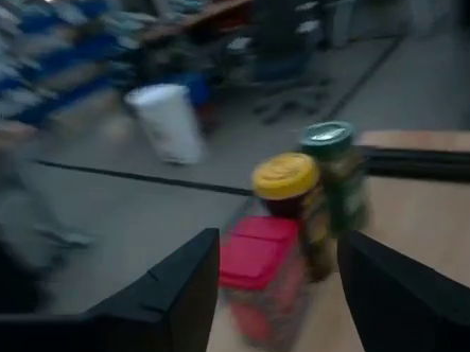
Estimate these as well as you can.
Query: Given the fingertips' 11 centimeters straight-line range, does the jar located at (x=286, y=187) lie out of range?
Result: Yep
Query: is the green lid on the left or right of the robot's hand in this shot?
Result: Right
